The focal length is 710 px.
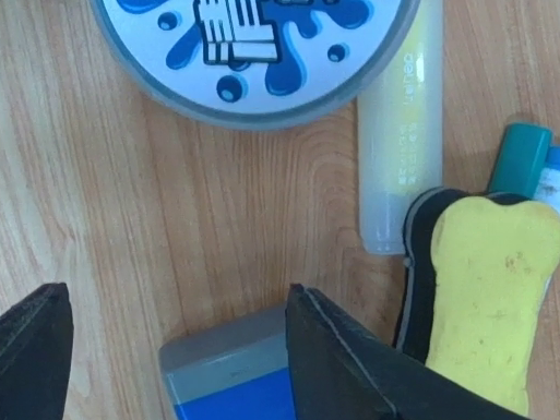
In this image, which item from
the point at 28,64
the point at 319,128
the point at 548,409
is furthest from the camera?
the point at 548,409

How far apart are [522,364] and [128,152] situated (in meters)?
0.124

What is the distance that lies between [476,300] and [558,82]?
0.074 m

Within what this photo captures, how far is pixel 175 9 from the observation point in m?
0.128

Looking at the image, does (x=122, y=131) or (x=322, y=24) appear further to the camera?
(x=122, y=131)

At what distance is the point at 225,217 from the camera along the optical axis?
8.24 inches

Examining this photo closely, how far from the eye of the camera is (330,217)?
8.50 inches

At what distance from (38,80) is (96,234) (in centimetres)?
4.7

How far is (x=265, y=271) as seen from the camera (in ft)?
0.705

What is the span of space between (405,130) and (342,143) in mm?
21

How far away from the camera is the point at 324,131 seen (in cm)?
21.1

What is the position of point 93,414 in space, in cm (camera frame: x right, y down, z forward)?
(-5.8, 6.4, 21.2)

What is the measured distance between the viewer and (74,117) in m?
0.194

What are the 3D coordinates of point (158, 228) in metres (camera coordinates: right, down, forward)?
(-0.036, 0.005, 0.206)

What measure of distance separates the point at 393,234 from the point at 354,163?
0.025m

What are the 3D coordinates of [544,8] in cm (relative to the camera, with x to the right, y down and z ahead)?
(7.6, -5.9, 21.7)

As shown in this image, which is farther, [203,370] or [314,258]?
[314,258]

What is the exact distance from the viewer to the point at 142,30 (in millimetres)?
127

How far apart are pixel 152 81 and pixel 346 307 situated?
0.381 feet

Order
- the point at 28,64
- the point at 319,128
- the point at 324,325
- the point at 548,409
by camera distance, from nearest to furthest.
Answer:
the point at 324,325, the point at 28,64, the point at 319,128, the point at 548,409

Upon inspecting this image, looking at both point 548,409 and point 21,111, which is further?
point 548,409

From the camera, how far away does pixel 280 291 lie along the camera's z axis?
217mm

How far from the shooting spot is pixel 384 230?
0.675 ft
